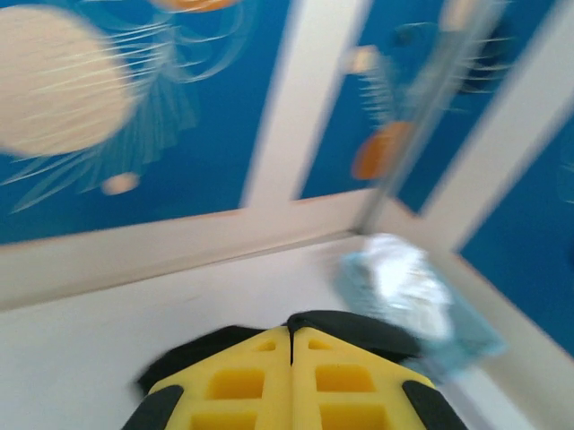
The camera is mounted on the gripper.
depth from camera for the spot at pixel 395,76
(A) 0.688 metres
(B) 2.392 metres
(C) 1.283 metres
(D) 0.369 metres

(A) 0.688 metres

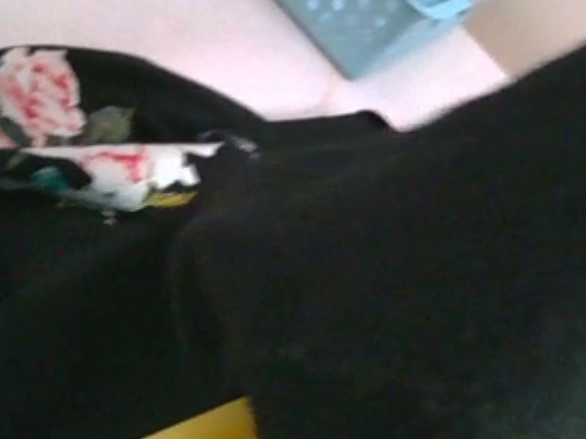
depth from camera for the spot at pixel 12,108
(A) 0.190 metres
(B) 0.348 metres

(B) 0.348 metres

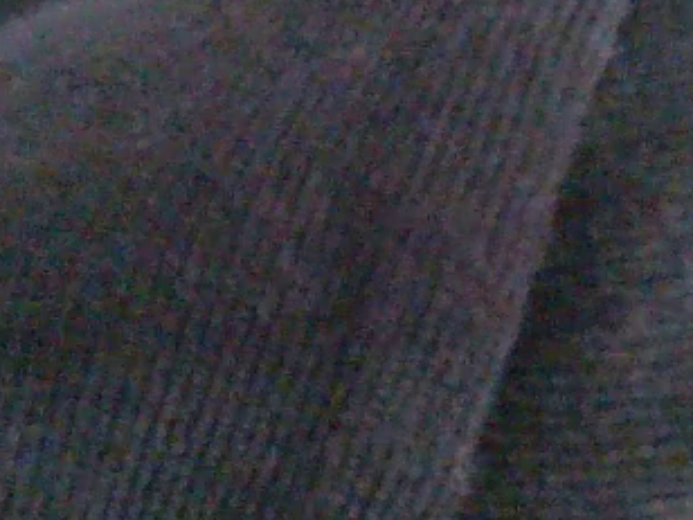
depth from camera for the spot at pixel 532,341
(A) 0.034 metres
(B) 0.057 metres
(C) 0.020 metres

(B) 0.057 metres

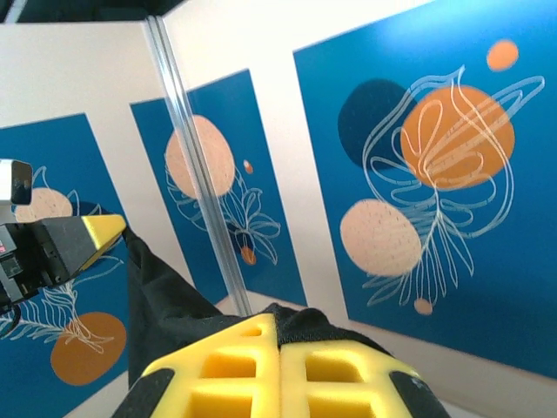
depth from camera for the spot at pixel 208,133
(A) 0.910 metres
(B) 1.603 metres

(A) 0.910 metres

